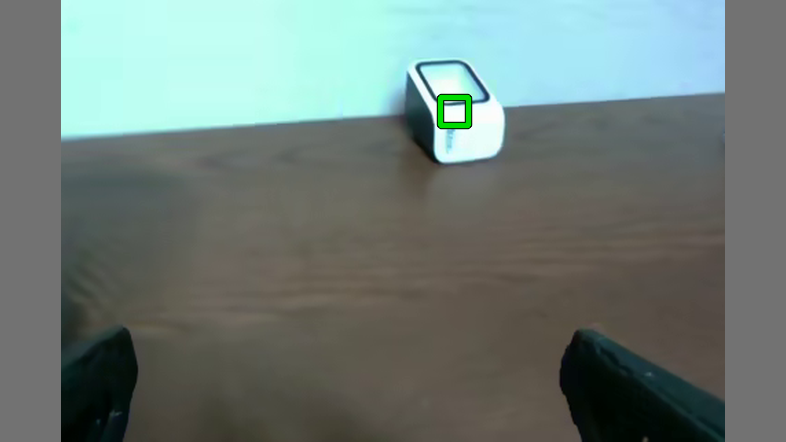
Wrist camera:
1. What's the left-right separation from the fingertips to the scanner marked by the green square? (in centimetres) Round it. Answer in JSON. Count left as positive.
{"left_cm": -12}
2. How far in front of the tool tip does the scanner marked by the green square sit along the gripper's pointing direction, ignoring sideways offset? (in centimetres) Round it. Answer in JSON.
{"result_cm": 40}
